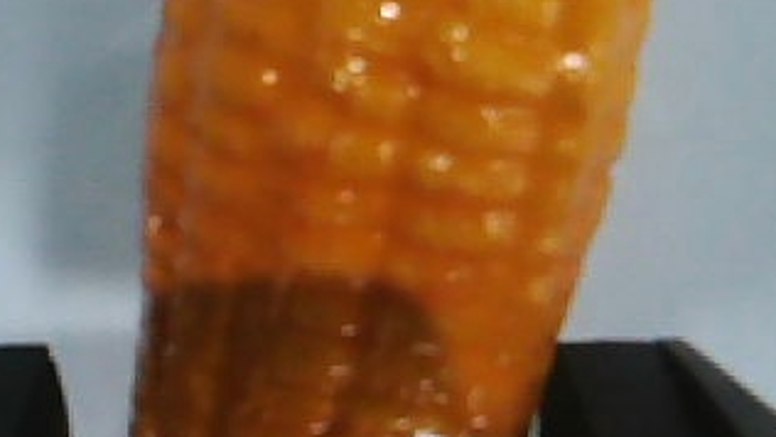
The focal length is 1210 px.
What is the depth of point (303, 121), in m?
0.091
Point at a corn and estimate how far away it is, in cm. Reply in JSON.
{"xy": [406, 15], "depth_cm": 8.8}
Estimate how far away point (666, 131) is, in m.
0.133
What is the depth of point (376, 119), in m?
0.090
